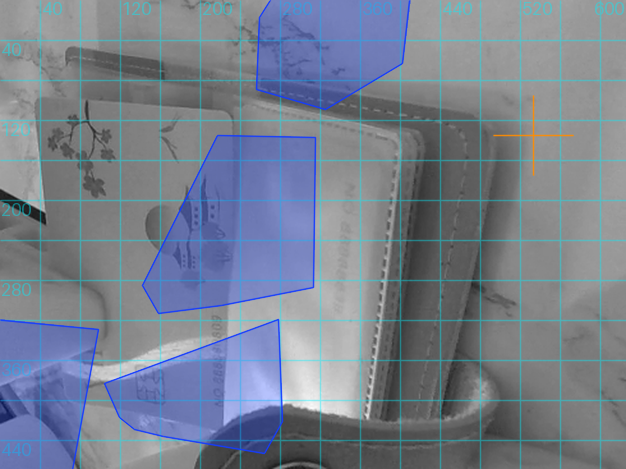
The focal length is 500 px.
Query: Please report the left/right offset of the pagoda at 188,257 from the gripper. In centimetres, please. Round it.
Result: Best guess: 4 cm to the left.
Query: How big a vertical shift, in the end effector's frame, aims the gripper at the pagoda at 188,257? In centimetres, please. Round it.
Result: You need 2 cm up.
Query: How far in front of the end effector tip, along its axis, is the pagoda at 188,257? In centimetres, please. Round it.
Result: Roughly 4 cm.
